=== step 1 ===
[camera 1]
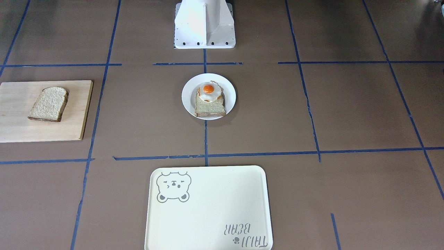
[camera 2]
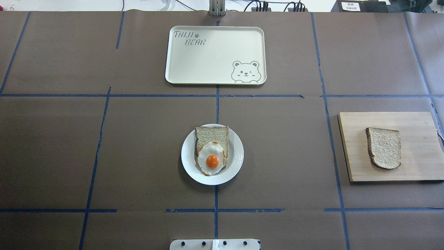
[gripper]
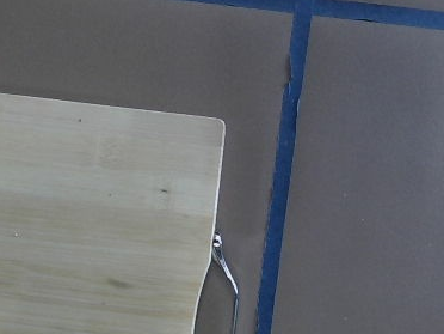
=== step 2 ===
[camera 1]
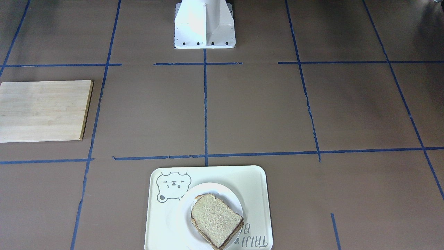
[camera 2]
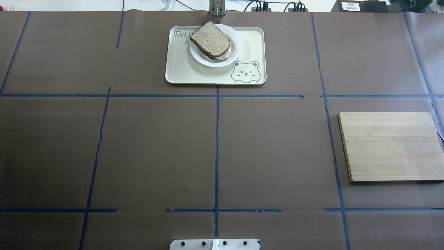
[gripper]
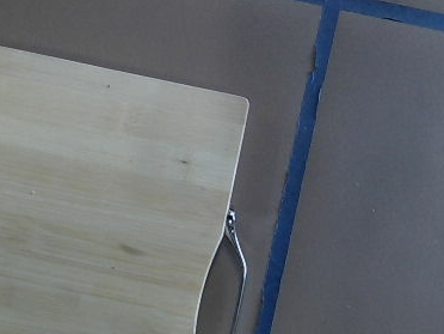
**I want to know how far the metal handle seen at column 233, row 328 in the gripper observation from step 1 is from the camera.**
12.6 inches

